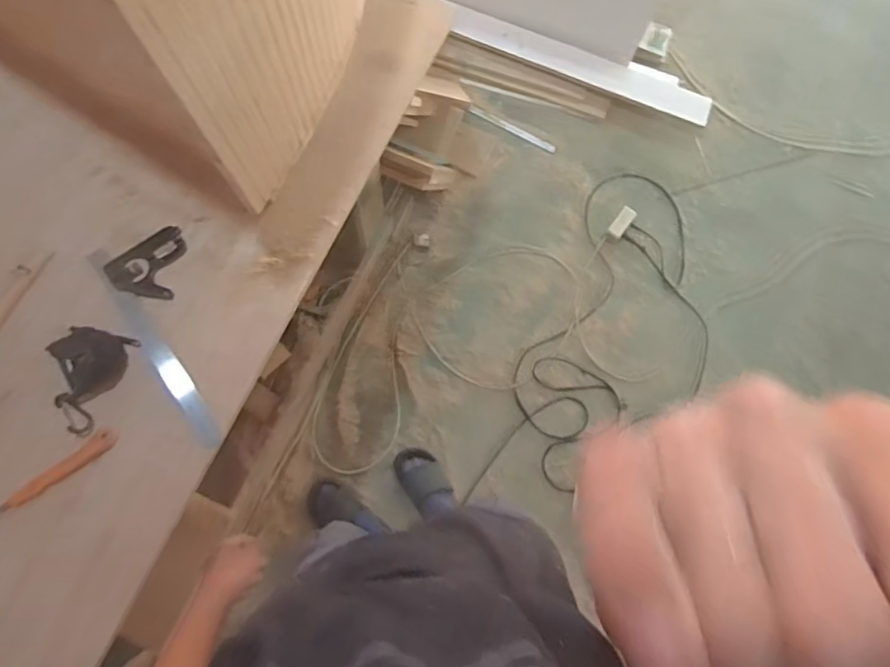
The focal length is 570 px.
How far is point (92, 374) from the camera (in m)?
0.689
